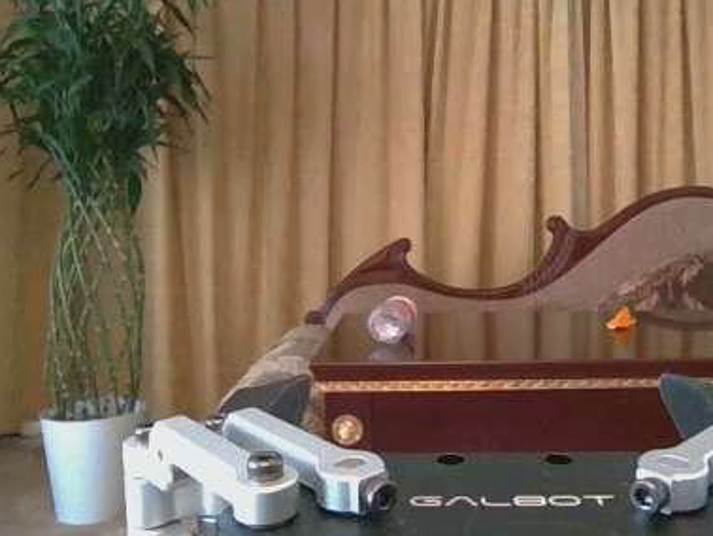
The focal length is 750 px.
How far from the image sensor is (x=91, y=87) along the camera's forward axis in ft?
8.07

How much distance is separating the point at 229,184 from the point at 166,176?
0.26m

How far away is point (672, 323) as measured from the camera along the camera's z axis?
1.29 m

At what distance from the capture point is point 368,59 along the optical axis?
3.16 metres

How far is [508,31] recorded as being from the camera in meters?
3.10

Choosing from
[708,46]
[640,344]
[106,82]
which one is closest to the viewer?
[640,344]

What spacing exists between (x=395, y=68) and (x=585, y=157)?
91.3 centimetres

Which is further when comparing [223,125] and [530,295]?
[223,125]

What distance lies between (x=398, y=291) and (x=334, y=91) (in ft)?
3.54

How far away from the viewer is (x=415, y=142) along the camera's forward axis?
3138 millimetres

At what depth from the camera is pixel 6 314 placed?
131.59 inches

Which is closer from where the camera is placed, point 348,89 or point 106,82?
point 106,82

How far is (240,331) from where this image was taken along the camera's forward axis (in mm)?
3296

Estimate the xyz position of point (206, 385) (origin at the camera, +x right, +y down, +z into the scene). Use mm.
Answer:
(-618, 491, 3269)

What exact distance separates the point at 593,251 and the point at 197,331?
5.517 feet

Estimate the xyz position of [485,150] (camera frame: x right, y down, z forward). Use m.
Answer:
(0.563, -0.512, 3.165)

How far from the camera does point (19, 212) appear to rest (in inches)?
130.35

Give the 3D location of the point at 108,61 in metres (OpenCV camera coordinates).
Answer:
(-0.796, -0.672, 2.477)

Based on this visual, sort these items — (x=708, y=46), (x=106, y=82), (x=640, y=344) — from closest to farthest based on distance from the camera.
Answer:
1. (x=640, y=344)
2. (x=106, y=82)
3. (x=708, y=46)

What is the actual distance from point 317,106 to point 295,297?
32.44 inches

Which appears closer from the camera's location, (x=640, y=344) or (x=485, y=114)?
(x=640, y=344)

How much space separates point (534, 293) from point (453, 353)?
1587 millimetres

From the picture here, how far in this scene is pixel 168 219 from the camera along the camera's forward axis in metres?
3.26
